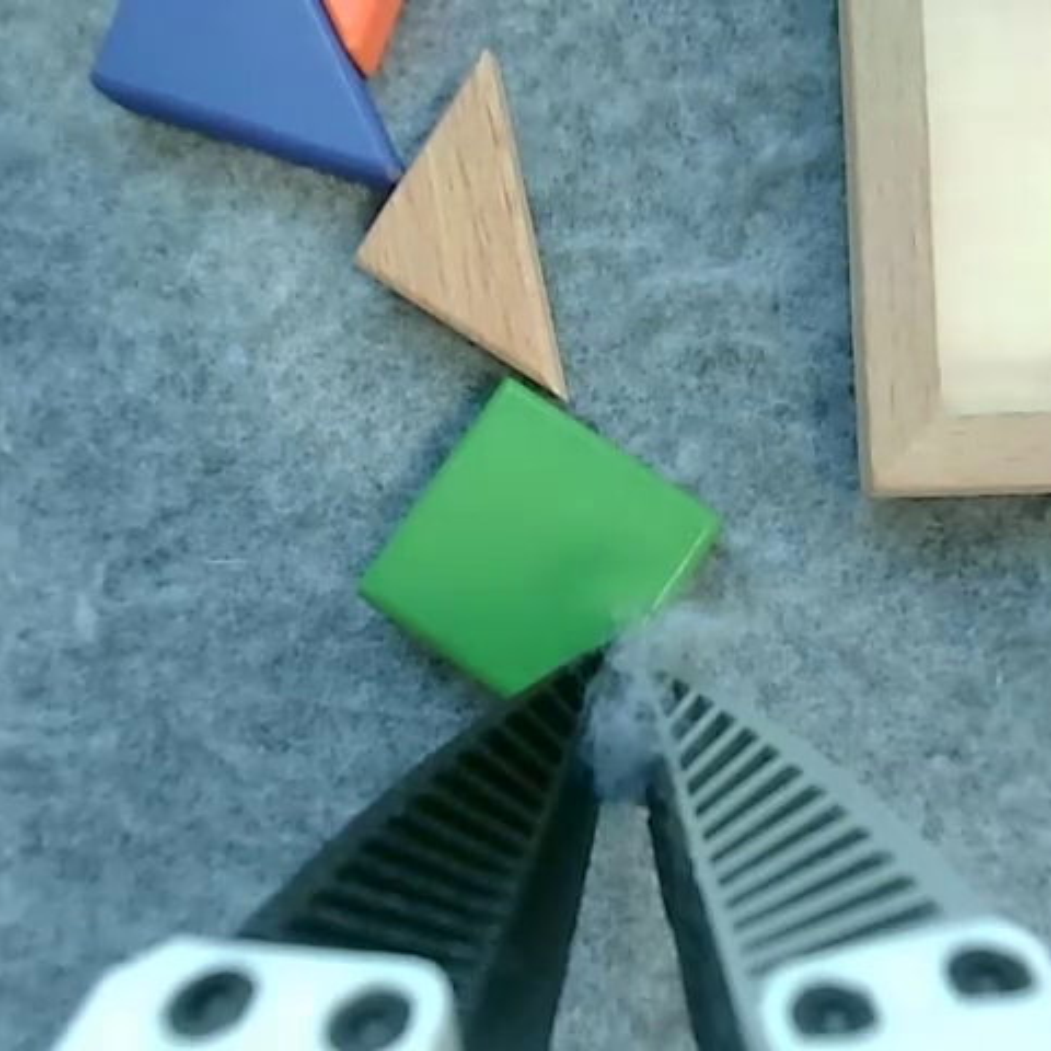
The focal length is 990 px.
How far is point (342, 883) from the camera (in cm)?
8.6
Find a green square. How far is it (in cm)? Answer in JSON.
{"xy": [537, 559], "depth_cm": 12.9}
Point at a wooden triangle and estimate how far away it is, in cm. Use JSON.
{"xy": [471, 231], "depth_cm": 13.4}
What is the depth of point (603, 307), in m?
0.142
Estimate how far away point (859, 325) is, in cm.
13.1
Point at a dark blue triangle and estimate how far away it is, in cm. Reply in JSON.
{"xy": [250, 75], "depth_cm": 13.7}
